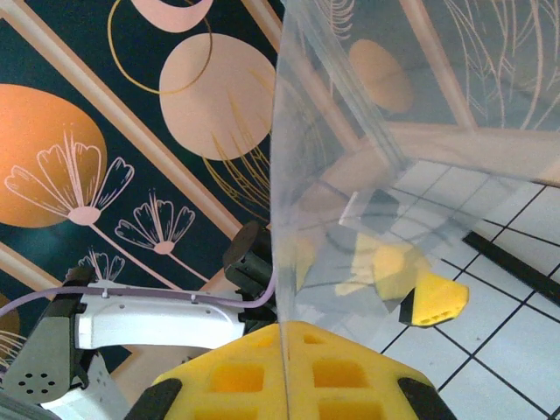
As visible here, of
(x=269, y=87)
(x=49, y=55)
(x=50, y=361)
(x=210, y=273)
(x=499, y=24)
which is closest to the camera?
(x=50, y=361)

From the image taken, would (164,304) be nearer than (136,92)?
Yes

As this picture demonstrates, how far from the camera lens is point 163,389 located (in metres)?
0.060

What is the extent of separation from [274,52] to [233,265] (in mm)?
531

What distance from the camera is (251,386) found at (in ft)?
0.235

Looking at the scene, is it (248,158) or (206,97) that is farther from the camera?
(248,158)

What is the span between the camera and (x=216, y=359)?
71 millimetres

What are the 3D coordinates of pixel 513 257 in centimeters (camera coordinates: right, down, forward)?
(34.4, 6.5, 50.4)

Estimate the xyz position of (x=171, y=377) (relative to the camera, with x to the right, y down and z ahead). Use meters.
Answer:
(-0.020, 0.031, 0.064)

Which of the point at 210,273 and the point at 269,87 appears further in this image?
the point at 210,273

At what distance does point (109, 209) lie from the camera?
2.301 feet

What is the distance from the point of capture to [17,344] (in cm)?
67.6

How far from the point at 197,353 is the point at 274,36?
29.59 inches

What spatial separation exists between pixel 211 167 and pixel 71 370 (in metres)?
0.478

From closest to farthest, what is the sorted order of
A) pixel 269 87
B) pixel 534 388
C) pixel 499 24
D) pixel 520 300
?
pixel 534 388, pixel 499 24, pixel 520 300, pixel 269 87

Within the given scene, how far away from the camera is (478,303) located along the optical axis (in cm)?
49.5

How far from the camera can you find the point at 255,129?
0.760 m

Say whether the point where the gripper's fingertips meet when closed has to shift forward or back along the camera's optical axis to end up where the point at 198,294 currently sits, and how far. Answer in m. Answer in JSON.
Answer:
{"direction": "forward", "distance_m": 0.317}

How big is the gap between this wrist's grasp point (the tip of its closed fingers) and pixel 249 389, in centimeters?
2.3

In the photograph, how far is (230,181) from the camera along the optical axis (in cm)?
77.4

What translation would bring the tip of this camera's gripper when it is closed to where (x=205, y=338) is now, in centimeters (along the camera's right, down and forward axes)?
(-8.7, 10.7, 29.9)

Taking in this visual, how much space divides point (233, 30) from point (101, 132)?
32.7 cm

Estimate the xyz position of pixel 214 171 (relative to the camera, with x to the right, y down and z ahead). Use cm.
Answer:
(-14.1, -9.3, 75.5)

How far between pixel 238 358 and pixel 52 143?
0.716m

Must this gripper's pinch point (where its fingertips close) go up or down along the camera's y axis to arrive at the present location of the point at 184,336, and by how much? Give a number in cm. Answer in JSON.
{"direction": "down", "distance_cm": 10.4}

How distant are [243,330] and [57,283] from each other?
525mm

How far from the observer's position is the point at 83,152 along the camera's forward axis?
657mm
